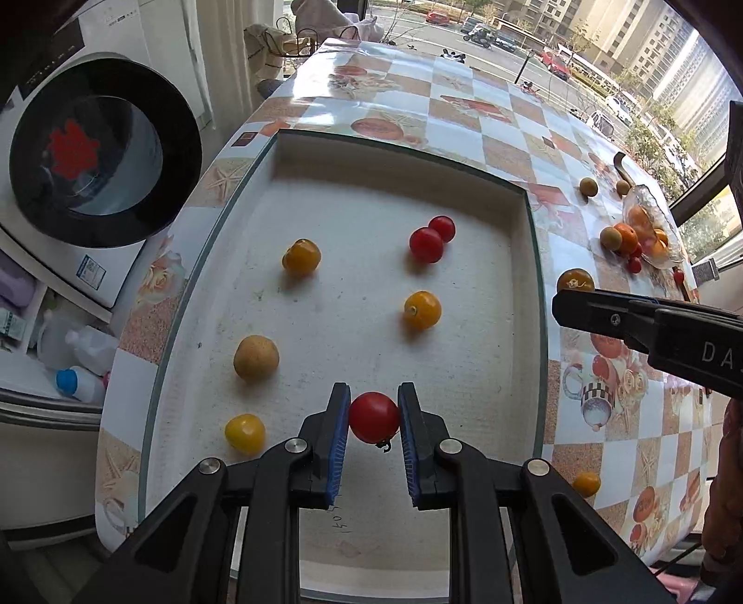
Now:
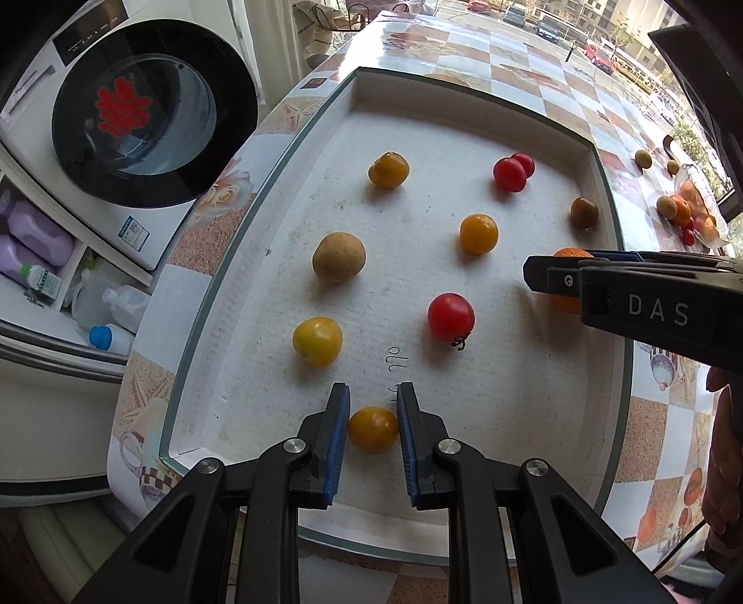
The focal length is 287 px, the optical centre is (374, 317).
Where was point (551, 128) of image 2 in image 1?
[480, 178]
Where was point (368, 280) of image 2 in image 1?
[284, 373]
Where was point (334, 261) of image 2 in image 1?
[250, 366]
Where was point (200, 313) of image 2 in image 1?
[150, 416]
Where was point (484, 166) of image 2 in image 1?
[404, 233]
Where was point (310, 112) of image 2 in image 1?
[236, 180]
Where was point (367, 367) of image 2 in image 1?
hidden
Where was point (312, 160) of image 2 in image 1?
[233, 245]
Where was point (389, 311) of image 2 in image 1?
[304, 401]
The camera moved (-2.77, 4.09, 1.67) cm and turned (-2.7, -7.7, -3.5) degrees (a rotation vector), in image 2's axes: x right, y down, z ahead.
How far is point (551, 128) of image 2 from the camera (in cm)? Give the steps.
Same point in image 1: (480, 178)
Lens distortion: too large to triangulate
Depth ≈ 16.3 cm
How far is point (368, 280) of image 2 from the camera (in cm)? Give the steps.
Same point in image 1: (284, 373)
Lens distortion: small
Without the rotation = (284, 373) rotated by (2.7, 7.7, 3.5) degrees = (323, 353)
Shift in y = 353 - 280 = 73 px
Pixels from centre = 353 - 317 = 36 px
Depth = (focal length · move down - pixels from centre · move ahead) / shift = (287 · 4.09 - 36 · 1.67) / 73 = (1173.83 - 60.12) / 73 = 1113.71 / 73 = 15.3 cm
